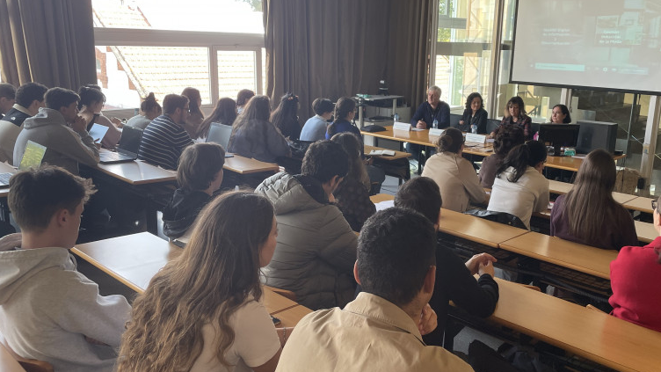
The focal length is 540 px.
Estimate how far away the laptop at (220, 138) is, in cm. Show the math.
Edges: (231, 126), (224, 150)
Physical size ≈ 23.4 cm
Size in the image = √((231 - 224)² + (150 - 126)²) = 25 px
Distance from the camera = focal length × physical size / size in the image = 540 × 23.4 / 25 = 505.4 cm
